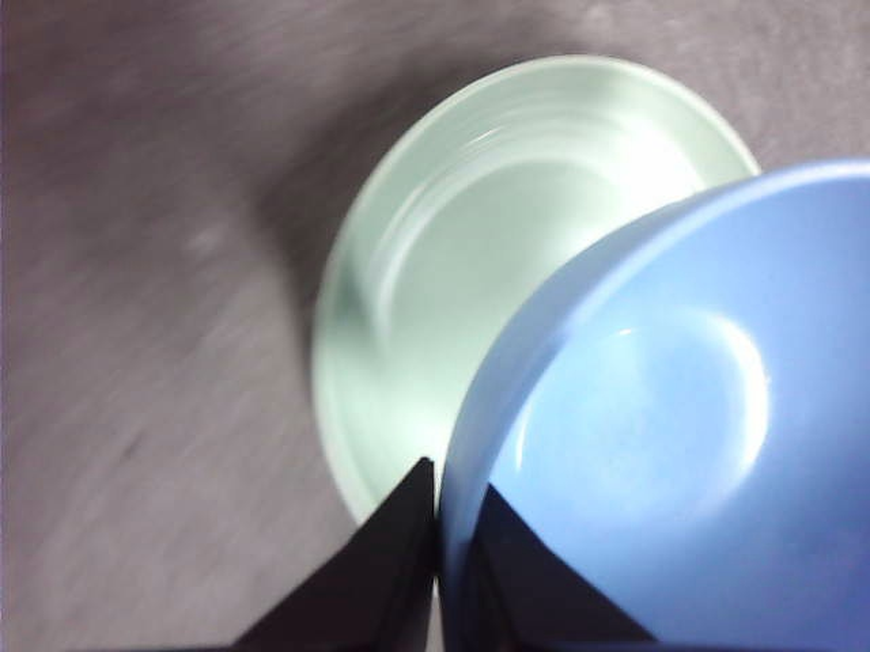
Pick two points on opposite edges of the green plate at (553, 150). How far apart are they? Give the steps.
Real span ≈ 17.2 cm
Opposite edges: (315, 400), (663, 76)
Span in the image = √((663 − 315)² + (400 − 76)²) = 475 px
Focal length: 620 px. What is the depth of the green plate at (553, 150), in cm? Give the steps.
Depth = focal length × real span / span in the image = 620 × 17.2 / 475 = 22.5 cm
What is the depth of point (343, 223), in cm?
22.1
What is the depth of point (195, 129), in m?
0.202
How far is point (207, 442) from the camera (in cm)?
21.1
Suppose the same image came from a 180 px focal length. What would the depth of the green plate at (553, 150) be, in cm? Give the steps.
Depth = focal length × real span / span in the image = 180 × 17.2 / 475 = 6.5 cm
